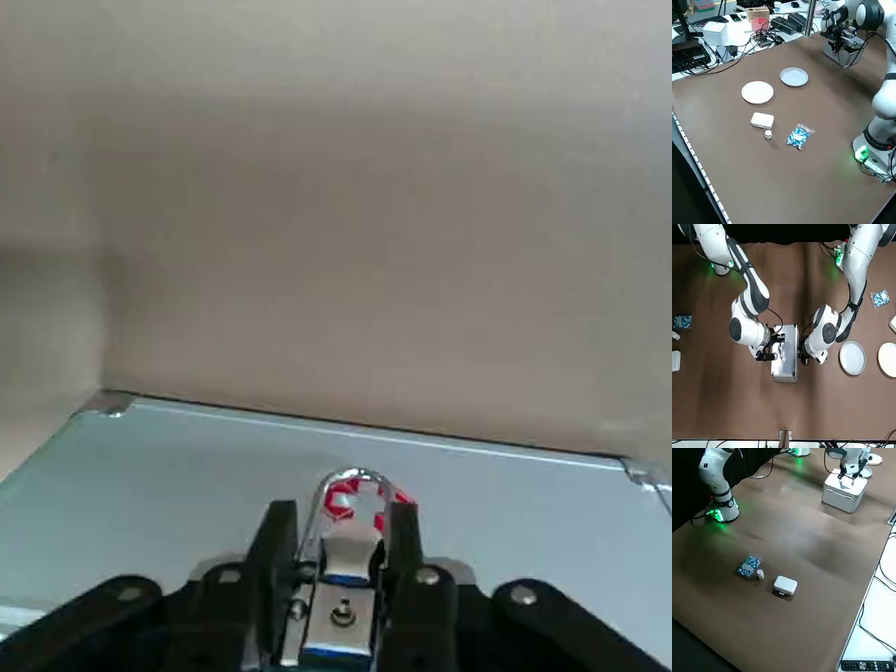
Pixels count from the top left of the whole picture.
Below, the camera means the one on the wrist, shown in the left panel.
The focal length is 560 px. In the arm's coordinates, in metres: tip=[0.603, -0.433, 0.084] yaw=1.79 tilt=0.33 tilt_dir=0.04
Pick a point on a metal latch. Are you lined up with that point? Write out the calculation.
Metal latch: at (347, 594)
Where the gripper would land: (345, 531)
Error right in the image ≈ 0.002 m
Error up in the image ≈ -0.003 m
Image right, in the arm's axes = (cos(yaw), sin(yaw)) = (cos(1.79), sin(1.79)) = (-0.217, 0.976)
Image up, in the arm's axes = (-sin(yaw), cos(yaw)) = (-0.976, -0.217)
Move = error right × image right + error up × image up = 0.002 × (-0.217, 0.976) + (-0.003) × (-0.976, -0.217) = (0.002, 0.003) m
Goal = tip + move = (0.603, -0.433) + (0.002, 0.003) = (0.605, -0.430) m
Length of the move = √(0.002² + 0.003²) = 0.004 m
Lined up (within 0.02 m)? 0.004 < 0.02, so yes
